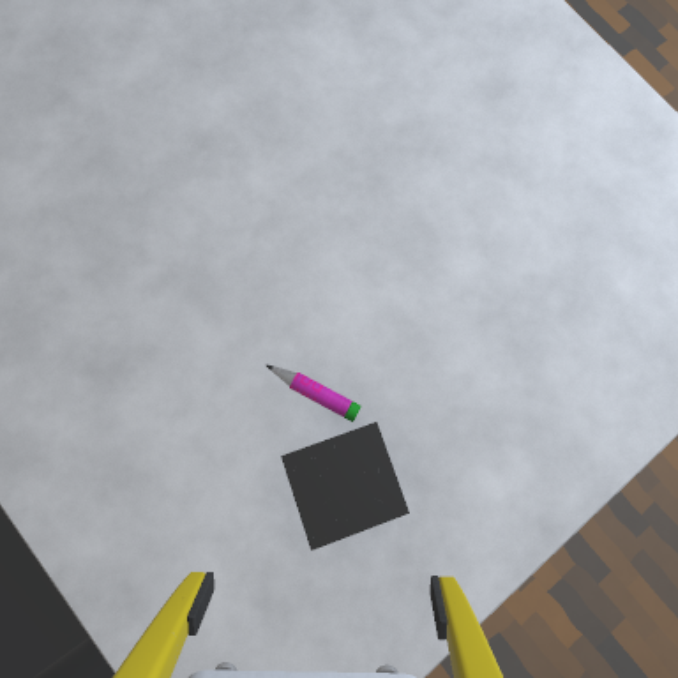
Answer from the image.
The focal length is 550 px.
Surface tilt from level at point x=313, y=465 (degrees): 0 degrees
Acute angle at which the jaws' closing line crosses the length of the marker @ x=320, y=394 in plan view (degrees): 27 degrees
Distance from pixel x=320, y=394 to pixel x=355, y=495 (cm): 9 cm
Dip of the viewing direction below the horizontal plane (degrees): 78 degrees
